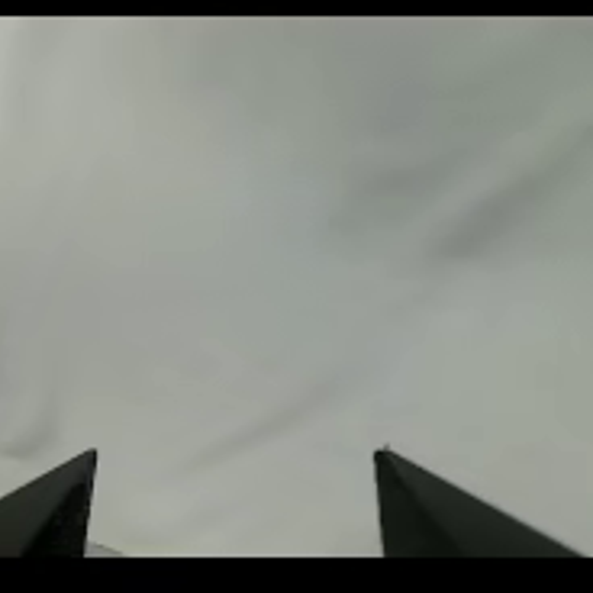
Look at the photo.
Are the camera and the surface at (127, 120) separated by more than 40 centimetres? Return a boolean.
false
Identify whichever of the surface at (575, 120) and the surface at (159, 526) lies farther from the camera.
the surface at (159, 526)
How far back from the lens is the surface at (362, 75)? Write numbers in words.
twenty-three centimetres
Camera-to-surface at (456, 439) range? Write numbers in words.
twenty-four centimetres
